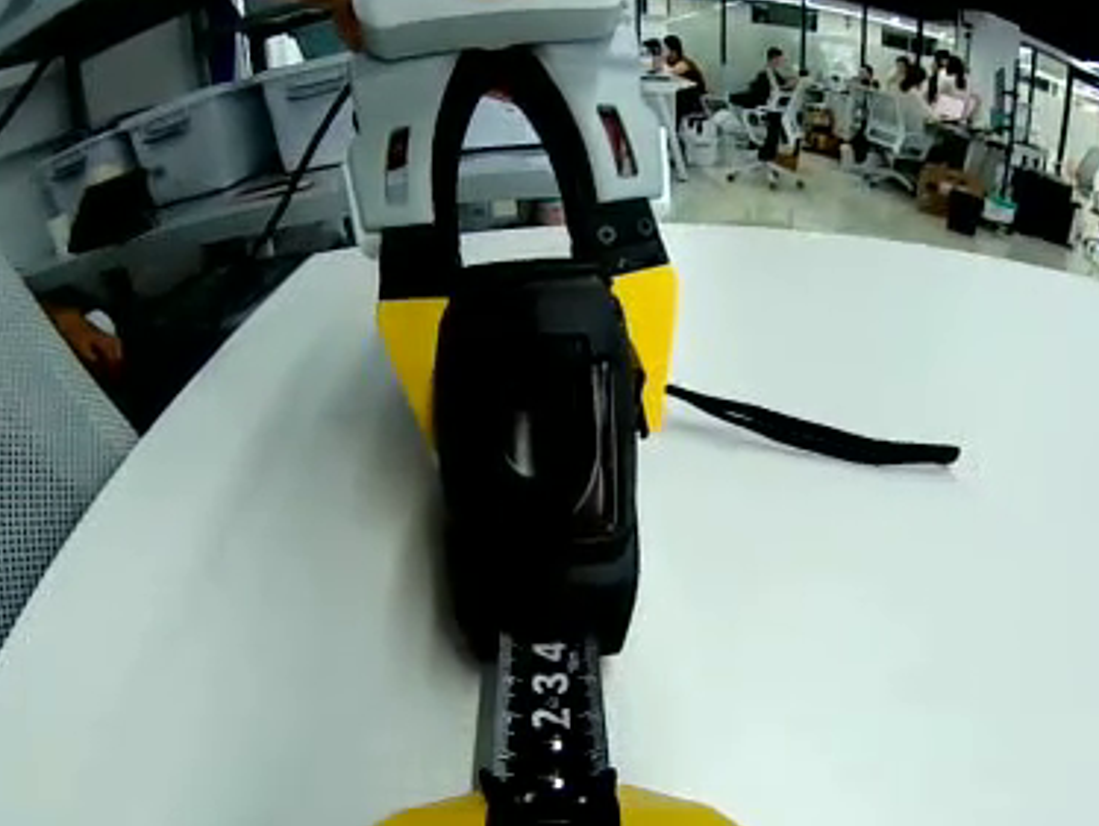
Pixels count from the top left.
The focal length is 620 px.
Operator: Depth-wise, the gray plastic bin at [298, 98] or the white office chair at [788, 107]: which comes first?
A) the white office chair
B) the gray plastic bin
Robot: B)
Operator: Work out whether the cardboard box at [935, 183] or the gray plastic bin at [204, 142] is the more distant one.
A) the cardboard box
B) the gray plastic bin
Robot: A)
